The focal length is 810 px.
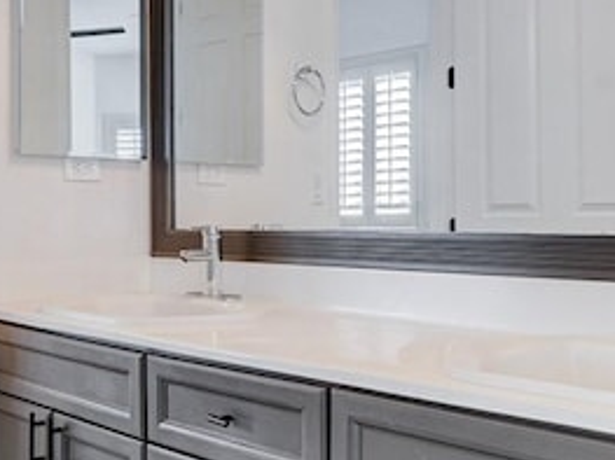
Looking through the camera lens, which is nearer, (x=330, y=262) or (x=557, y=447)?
(x=557, y=447)

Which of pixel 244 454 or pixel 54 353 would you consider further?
pixel 54 353

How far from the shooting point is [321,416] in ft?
4.07

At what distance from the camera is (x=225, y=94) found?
220cm

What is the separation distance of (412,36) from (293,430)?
96 cm

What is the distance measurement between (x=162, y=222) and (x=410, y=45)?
33.1 inches

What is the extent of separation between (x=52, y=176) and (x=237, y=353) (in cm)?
93

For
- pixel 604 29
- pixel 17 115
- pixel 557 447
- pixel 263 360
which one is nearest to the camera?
pixel 557 447

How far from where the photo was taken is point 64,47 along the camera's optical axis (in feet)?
6.77

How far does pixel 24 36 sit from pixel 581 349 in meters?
1.43

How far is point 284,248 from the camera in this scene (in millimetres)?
2065

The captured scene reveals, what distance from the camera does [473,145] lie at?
175cm

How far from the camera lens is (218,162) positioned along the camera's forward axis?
2.21 meters

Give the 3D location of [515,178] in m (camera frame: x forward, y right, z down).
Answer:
(1.70, 0.39, -0.10)

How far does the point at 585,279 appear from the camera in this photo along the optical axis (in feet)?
5.24

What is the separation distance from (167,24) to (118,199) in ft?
1.71

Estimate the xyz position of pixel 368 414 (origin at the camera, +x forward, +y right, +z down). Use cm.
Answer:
(119, 8, 26)

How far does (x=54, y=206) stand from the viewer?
2021 mm

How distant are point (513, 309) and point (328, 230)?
48cm

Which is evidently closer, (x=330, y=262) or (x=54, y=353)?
(x=54, y=353)

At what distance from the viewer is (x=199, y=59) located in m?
2.23

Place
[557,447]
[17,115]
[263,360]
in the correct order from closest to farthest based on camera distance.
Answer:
[557,447]
[263,360]
[17,115]

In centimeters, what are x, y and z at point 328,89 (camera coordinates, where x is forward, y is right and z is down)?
(199, 4, -34)
